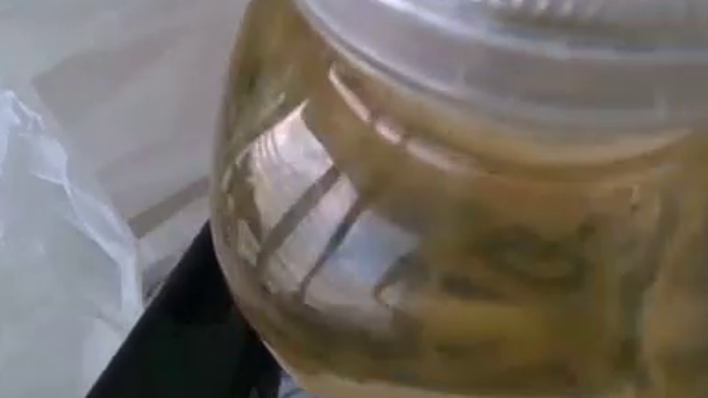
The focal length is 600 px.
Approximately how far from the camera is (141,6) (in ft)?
0.627

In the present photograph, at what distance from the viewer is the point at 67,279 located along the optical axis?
136 millimetres

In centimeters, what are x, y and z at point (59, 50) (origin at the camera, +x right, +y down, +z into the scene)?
(-7.8, -4.0, 16.7)

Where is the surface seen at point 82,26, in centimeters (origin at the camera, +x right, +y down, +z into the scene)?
(-7.8, -5.0, 17.9)

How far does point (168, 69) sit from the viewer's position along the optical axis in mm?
205

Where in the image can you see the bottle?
(530, 209)

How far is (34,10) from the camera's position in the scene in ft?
0.539

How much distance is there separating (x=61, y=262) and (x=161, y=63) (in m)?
0.088

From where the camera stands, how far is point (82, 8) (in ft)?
0.592

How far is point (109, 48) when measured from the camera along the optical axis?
7.38 inches

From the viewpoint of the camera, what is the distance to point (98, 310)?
0.136 m

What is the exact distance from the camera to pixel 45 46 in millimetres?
162
